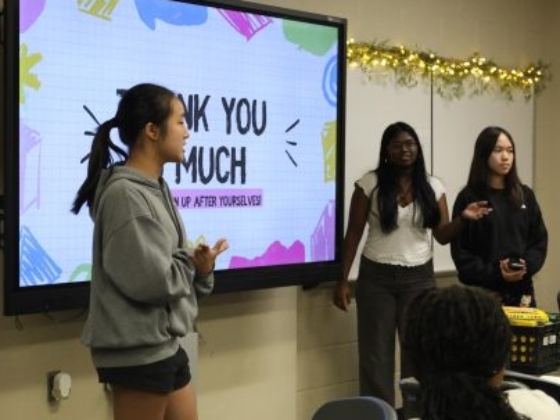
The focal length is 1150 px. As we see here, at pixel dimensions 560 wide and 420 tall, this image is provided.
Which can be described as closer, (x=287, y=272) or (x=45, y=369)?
(x=45, y=369)

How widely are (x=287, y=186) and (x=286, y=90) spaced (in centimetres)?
43

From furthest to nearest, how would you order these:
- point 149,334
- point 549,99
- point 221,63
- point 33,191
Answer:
point 549,99 > point 221,63 > point 33,191 > point 149,334

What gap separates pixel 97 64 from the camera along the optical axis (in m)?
4.32

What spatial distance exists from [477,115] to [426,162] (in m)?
0.63

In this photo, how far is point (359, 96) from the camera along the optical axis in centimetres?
613

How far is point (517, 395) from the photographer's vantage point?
1.86 metres

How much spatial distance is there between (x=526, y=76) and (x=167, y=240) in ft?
15.9

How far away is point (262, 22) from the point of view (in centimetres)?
500

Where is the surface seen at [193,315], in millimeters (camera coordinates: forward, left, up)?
(3317, 250, -304)

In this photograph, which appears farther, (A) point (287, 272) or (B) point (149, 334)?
(A) point (287, 272)

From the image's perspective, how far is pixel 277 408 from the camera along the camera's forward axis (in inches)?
216

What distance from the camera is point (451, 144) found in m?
6.79

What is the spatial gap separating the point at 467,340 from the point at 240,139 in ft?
10.7

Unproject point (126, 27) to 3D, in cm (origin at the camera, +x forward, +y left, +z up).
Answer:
(444, 59, 70)

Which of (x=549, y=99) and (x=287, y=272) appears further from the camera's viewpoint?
(x=549, y=99)

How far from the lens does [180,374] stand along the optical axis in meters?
3.27

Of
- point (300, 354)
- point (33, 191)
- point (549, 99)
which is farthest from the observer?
point (549, 99)

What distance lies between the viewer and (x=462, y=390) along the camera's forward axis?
5.70 feet

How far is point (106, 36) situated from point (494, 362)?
290 cm

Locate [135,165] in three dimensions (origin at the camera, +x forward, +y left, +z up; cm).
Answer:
(326, 41, 12)

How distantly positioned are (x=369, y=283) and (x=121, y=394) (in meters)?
2.64

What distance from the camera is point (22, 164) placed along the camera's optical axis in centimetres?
403
